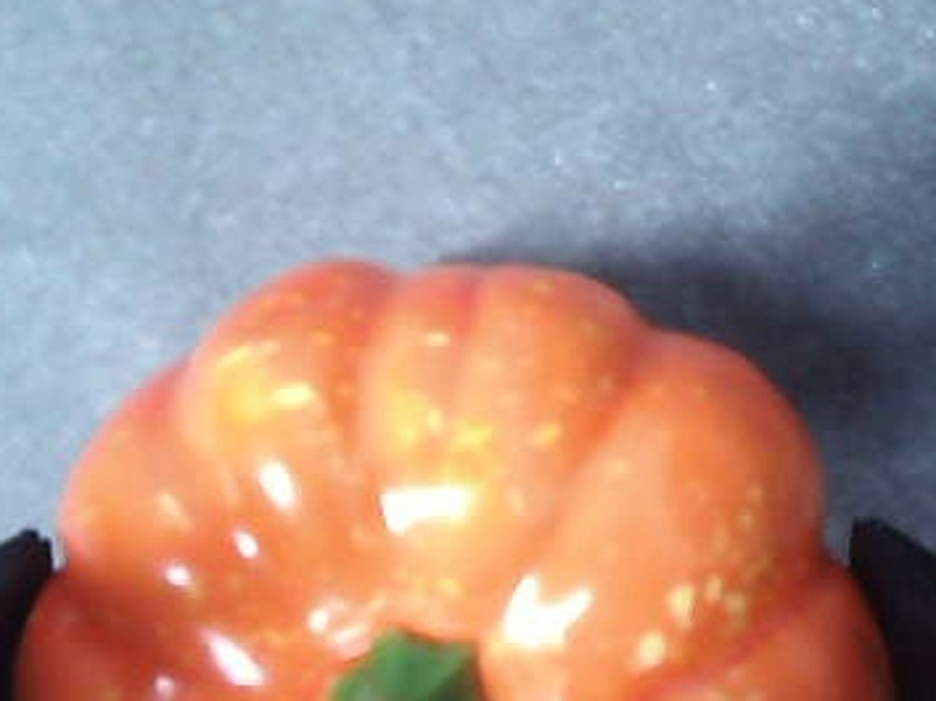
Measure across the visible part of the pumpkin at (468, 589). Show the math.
Physical span ≈ 7.1 cm
Edges: (43, 589), (855, 589)
Span in pixels = 855 − 43 = 812 px
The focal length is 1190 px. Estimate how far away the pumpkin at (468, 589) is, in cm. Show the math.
Depth = focal length × physical span ÷ span in pixels = 1190 × 7.1 ÷ 812 = 10.4 cm
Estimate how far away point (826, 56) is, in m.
0.147
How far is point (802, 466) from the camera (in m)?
0.103
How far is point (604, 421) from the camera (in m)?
0.099
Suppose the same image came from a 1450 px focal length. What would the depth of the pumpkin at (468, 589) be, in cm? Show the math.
Depth = focal length × physical span ÷ span in pixels = 1450 × 7.1 ÷ 812 = 12.7 cm
